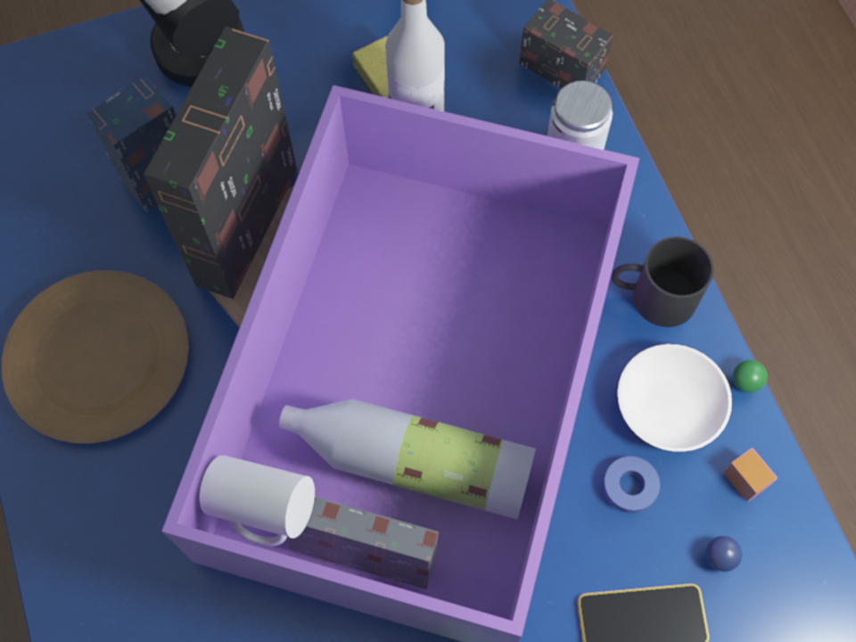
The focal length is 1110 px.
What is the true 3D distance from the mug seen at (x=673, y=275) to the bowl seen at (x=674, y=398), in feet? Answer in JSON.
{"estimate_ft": 0.6}
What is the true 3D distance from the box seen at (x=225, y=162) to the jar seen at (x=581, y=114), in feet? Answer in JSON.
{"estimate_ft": 1.6}
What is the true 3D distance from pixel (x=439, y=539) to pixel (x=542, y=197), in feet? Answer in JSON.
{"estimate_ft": 1.6}
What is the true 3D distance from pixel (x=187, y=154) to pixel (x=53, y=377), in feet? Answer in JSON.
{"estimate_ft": 1.3}
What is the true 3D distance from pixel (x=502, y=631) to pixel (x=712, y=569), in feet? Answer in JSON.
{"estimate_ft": 1.1}
